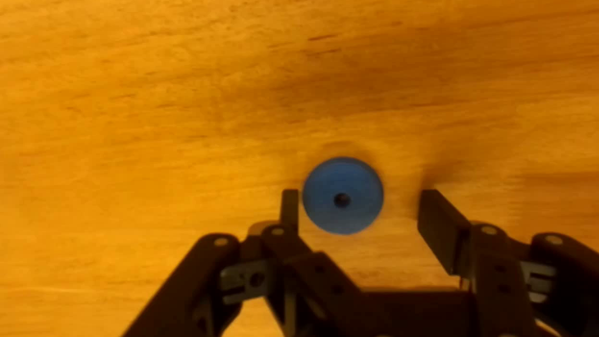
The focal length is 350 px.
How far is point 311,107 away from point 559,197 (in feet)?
0.394

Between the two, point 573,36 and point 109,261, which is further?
point 109,261

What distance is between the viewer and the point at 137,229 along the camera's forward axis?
0.192 metres

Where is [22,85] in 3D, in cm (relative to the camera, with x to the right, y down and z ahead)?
(-13.7, -4.1, 17.5)

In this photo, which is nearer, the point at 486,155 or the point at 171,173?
the point at 486,155

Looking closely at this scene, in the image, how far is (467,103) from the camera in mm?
153

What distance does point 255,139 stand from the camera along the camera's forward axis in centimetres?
16.9

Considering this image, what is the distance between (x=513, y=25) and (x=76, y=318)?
279 mm

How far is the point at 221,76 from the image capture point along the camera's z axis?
162 mm

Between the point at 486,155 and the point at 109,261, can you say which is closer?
the point at 486,155

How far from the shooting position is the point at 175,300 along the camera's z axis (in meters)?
0.088

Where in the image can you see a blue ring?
(341, 179)

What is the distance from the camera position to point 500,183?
161 millimetres

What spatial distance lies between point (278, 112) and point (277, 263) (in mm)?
79

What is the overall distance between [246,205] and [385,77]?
0.299 ft

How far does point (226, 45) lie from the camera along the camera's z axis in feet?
0.519

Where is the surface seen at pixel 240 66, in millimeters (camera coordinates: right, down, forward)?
(-27, -46, 160)

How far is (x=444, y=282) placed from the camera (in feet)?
0.585
